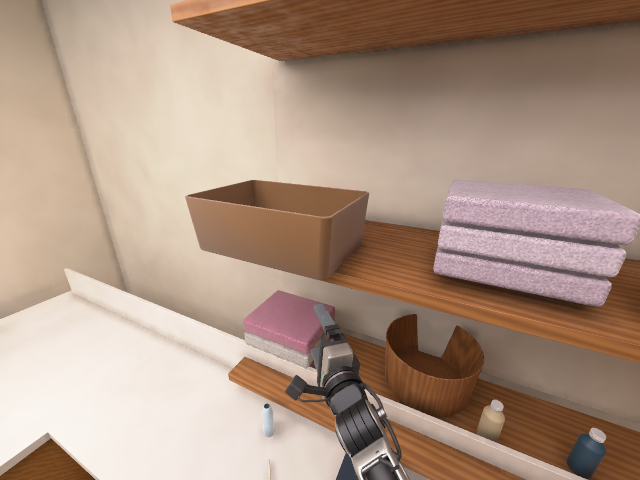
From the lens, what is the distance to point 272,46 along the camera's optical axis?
0.734m

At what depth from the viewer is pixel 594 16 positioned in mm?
526

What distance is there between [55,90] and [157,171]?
0.733m

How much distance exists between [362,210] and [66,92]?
6.082ft

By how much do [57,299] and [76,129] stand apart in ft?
3.125

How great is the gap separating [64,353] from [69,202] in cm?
92.4

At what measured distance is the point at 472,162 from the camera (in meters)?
0.751

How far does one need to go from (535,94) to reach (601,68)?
0.114 m

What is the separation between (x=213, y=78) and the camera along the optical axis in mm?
1073

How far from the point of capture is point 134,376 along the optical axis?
1.027 metres

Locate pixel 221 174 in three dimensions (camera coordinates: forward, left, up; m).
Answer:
(1.219, 0.434, 0.289)

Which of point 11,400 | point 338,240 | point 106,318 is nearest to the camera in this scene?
point 338,240

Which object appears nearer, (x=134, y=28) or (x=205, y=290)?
(x=134, y=28)

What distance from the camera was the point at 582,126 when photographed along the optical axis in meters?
0.633

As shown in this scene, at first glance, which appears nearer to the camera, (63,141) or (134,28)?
(134,28)

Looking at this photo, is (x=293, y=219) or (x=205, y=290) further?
(x=205, y=290)

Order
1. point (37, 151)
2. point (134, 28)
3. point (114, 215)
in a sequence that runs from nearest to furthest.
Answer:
point (134, 28)
point (37, 151)
point (114, 215)

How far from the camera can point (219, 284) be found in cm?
148.6

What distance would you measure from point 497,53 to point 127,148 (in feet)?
5.365

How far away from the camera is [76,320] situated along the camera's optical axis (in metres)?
1.321

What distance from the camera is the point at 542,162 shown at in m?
0.686

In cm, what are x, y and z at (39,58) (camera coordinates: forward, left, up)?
(139.3, 141.3, 91.5)

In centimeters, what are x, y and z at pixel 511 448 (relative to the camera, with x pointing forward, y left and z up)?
(71.9, -49.8, -54.3)
